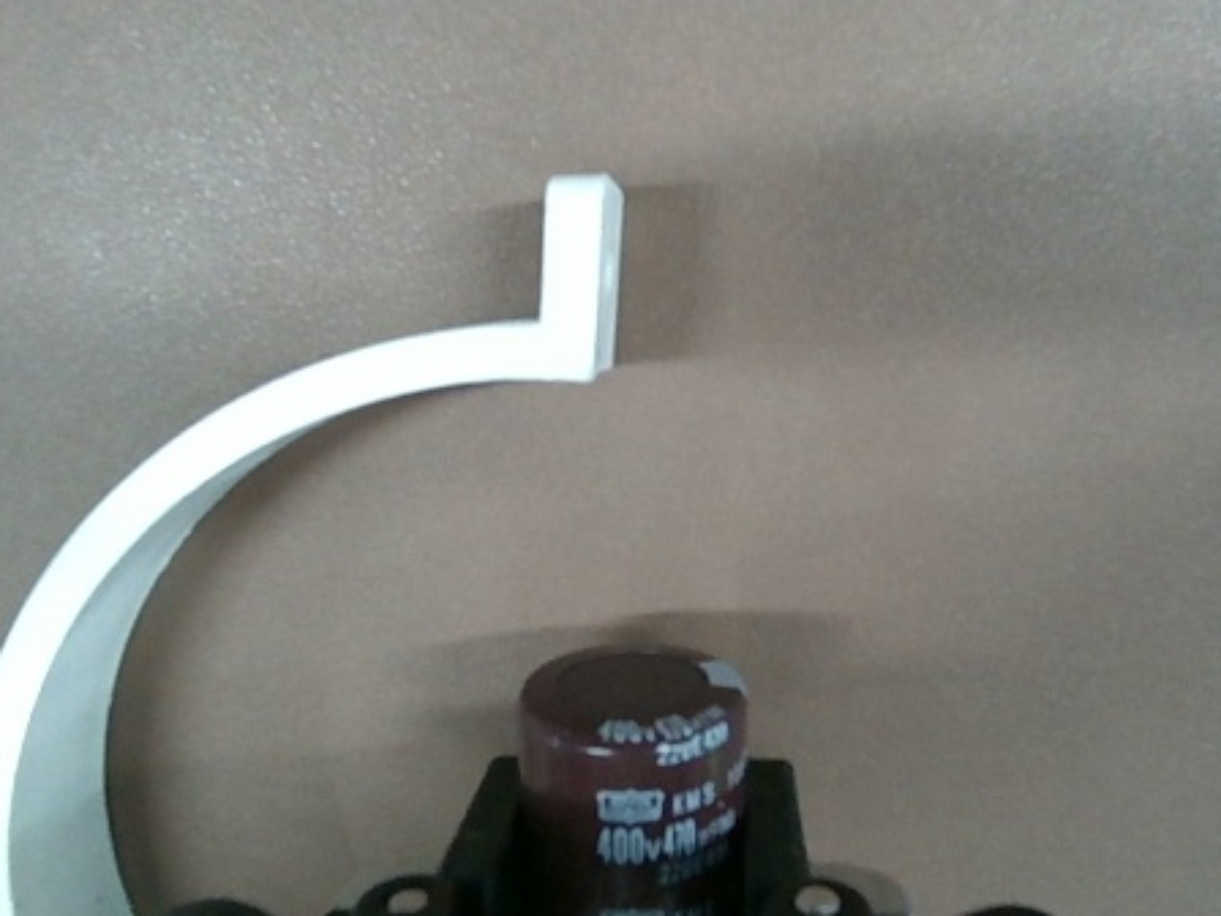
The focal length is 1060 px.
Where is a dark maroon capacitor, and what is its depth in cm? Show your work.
Position in the image: (630, 734)
Endpoints: (535, 854), (739, 854)
Apparent size = 739 - 535 = 204 px
Actual size: about 2.7 cm
Depth = focal length * actual size / apparent size = 1060 * 2.7 / 204 = 14.0 cm
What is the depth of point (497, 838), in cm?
13.6
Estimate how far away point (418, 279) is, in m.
0.153
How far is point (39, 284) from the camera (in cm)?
15.2
